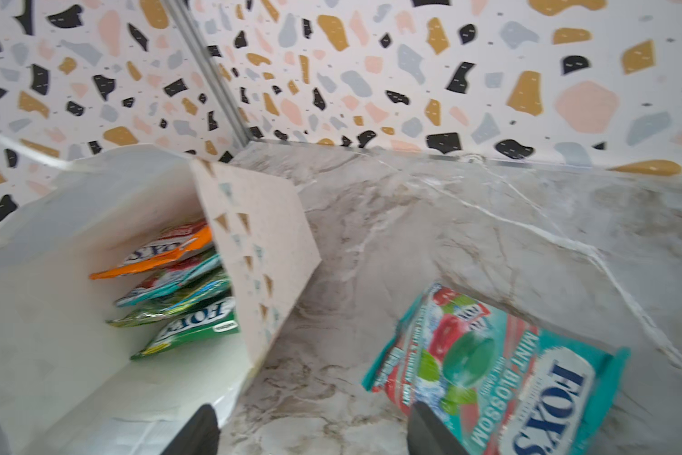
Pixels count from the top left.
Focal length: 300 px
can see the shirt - no
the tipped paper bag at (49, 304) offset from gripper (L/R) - left by 0.221m
